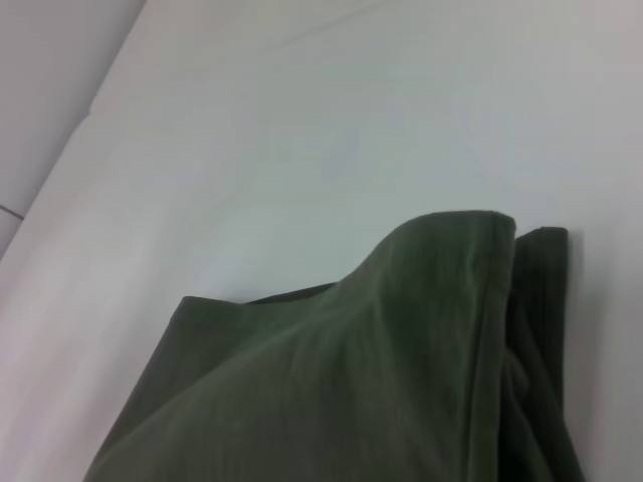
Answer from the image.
Seen from the camera, of the spot at (133, 78) and the spot at (205, 215) the further one is the spot at (133, 78).
distance from the spot at (133, 78) to the spot at (88, 106) is roughly 13.3 centimetres
From where the picture was taken, the spot at (105, 338) is about 49.0 centimetres away.
From the viewpoint of this photo, the spot at (85, 207) is 66.7 centimetres away.
Along the camera's viewing axis, the spot at (431, 163) is 33.2 centimetres out.
